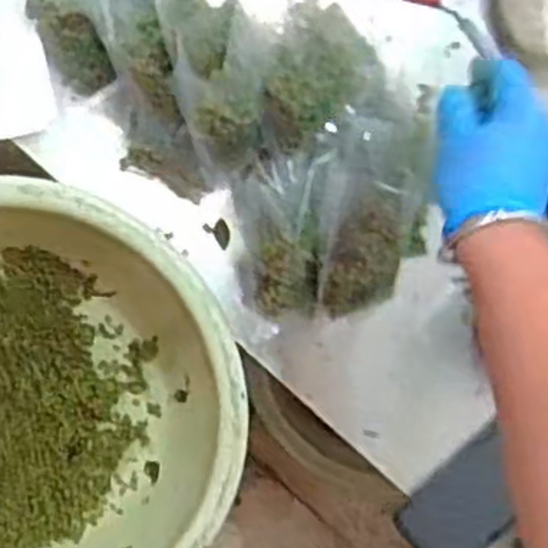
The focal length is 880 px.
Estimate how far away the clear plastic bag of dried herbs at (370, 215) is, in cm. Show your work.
Edges: (374, 115), (360, 311)
Real span ≈ 15.3 cm
Span in the image = √((374 - 360)² + (311 - 115)²) = 196 px
Distance from the camera = focal length · real span / span in the image = 880 · 15.3 / 196 = 68.7 cm
